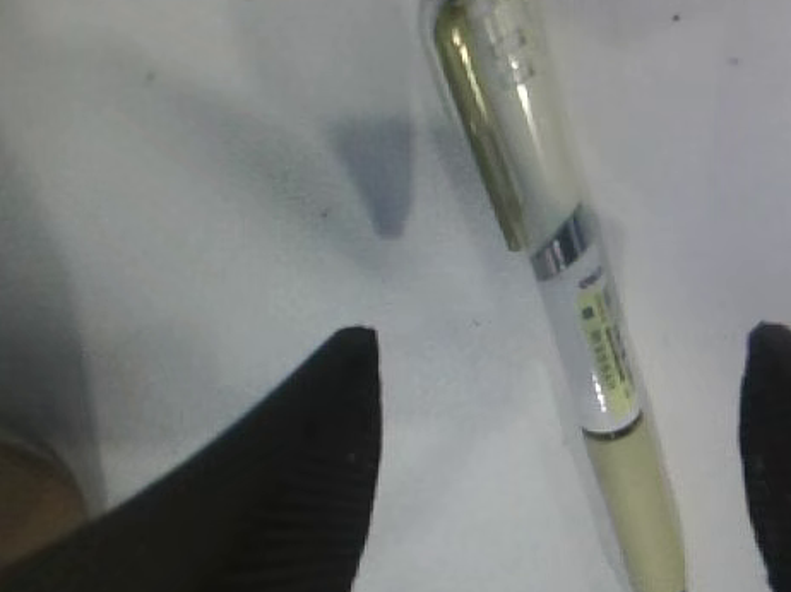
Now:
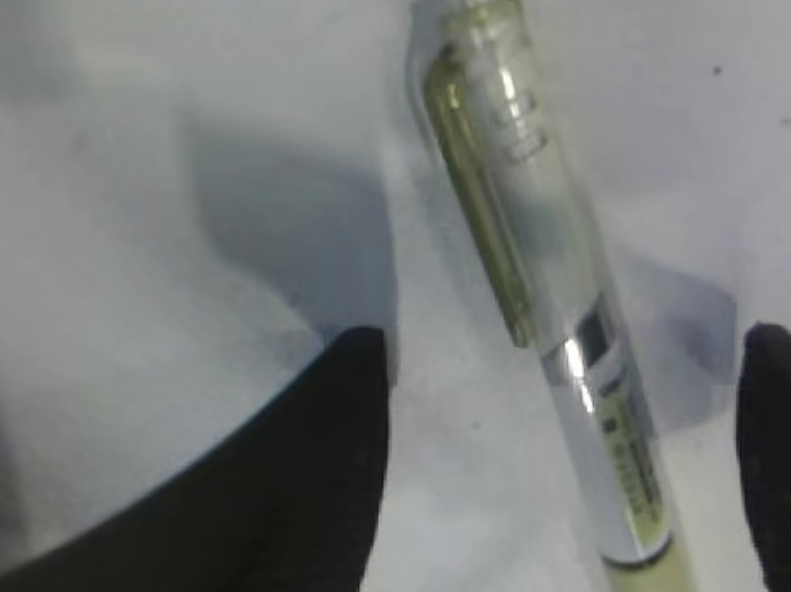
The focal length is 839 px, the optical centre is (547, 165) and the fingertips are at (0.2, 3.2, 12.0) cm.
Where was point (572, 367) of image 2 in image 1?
[556, 262]
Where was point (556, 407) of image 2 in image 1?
[544, 302]
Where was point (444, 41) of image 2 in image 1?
out of view
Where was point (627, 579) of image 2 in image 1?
[602, 447]
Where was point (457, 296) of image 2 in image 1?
[461, 211]
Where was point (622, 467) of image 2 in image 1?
[598, 350]
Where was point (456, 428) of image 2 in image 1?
[459, 324]
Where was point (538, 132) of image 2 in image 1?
[527, 64]
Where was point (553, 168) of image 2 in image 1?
[540, 95]
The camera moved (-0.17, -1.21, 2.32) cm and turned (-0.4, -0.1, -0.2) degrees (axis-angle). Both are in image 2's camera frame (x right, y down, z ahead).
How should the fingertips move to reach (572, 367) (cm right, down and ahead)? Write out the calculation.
Same point in image 1: (556, 262)
Lens distortion: small
Corrected for the turn = (556, 262) rotated by (0.4, 0.1, 0.2) degrees = (557, 256)
Parallax in y = 256 − 367 = -111 px
Pixels from centre = 256 − 165 = 91 px
Depth = (focal length × move down − pixels from centre × move ahead) ÷ parallax = (839 × (-1.21) − 91 × 2.32) ÷ (-111) = (-1015.19 − 211.12) ÷ (-111) = -1226.31 ÷ (-111) = 11.0 cm
Right of the camera = (x − centre x) × depth ÷ focal length = (572 − 547) × 11.0 ÷ 839 = 0.3 cm
Down from the camera = (y − centre y) × depth ÷ focal length = (367 − 165) × 11.0 ÷ 839 = 2.6 cm
Offset = (right, down, depth) − fingertips = (0.3, 2.6, 11.0) − (0.2, 3.2, 12.0) = (0.1, -0.6, -1.0) cm
Would the fingertips close on that exact spot? yes
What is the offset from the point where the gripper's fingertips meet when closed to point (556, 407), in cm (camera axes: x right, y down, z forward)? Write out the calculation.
Same point in image 1: (544, 302)
Lens distortion: small
Corrected for the turn = (544, 302) rotated by (0.4, 0.1, 0.2) degrees = (545, 296)
Parallax in y = 296 − 407 = -111 px
Pixels from centre = 296 − 165 = 131 px
Depth = (focal length × move down − pixels from centre × move ahead) ÷ parallax = (839 × (-1.21) − 131 × 2.32) ÷ (-111) = (-1015.19 − 303.92) ÷ (-111) = -1319.11 ÷ (-111) = 11.9 cm
Right of the camera = (x − centre x) × depth ÷ focal length = (556 − 547) × 11.9 ÷ 839 = 0.1 cm
Down from the camera = (y − centre y) × depth ÷ focal length = (407 − 165) × 11.9 ÷ 839 = 3.4 cm
Offset = (right, down, depth) − fingertips = (0.1, 3.4, 11.9) − (0.2, 3.2, 12.0) = (-0.1, 0.2, -0.1) cm
Would the fingertips close on that exact spot? yes
